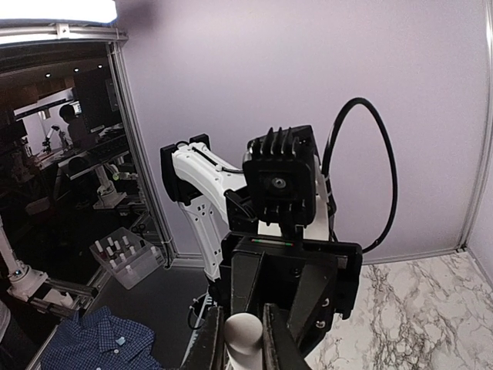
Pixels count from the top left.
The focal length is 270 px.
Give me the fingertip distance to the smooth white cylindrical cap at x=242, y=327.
0.4cm
